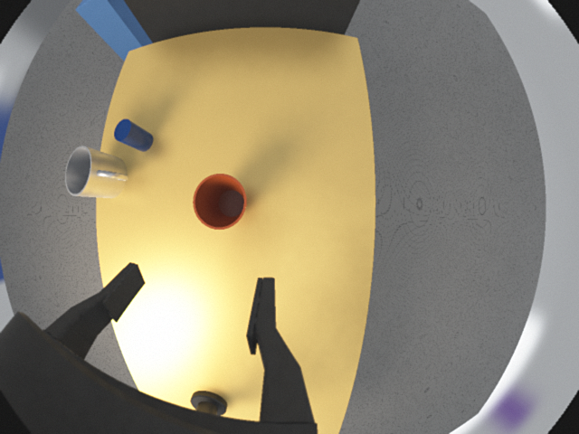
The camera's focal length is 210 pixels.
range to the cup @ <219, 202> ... 32.7 cm
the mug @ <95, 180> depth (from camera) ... 22.9 cm
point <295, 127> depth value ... 33.7 cm
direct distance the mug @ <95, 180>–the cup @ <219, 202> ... 22.1 cm
